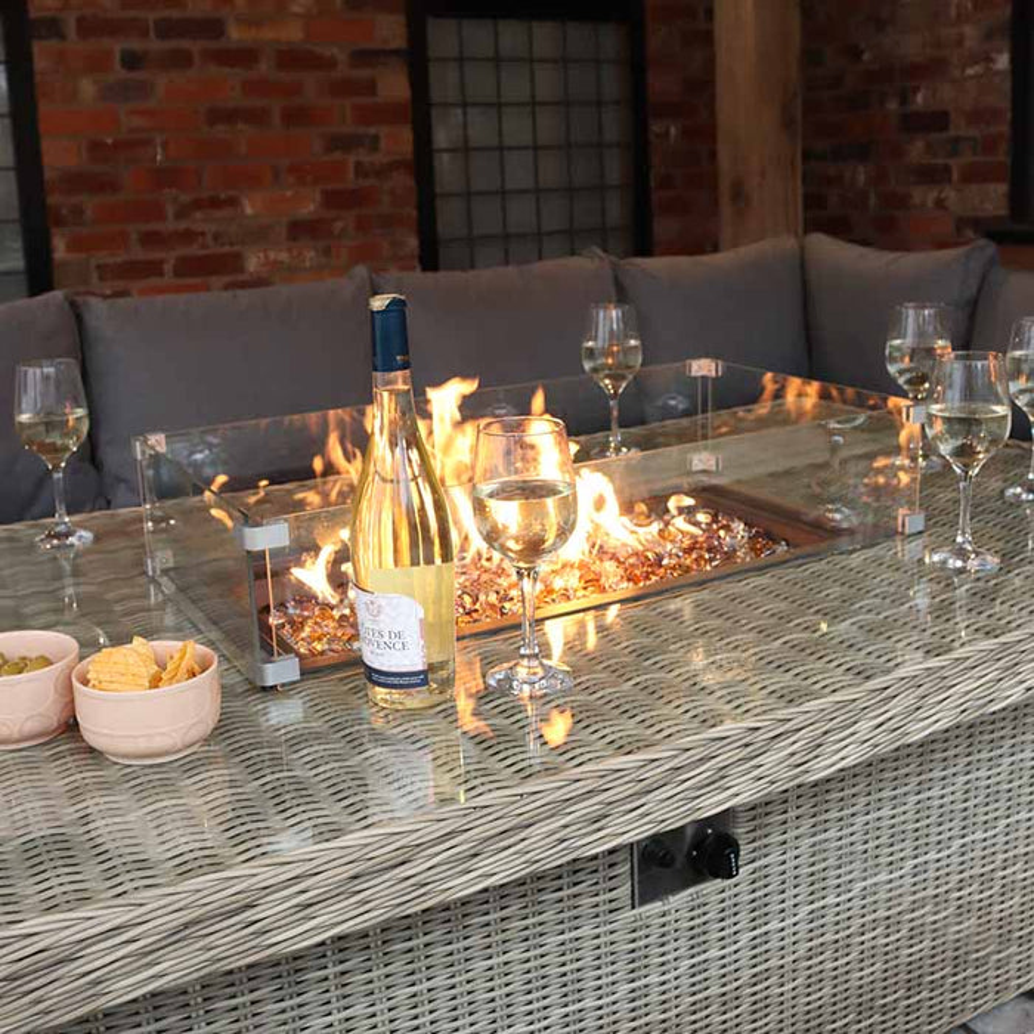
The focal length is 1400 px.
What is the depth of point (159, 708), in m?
1.079
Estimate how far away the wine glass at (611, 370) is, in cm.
199.0
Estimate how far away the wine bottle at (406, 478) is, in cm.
118.7
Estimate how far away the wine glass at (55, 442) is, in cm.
174.2
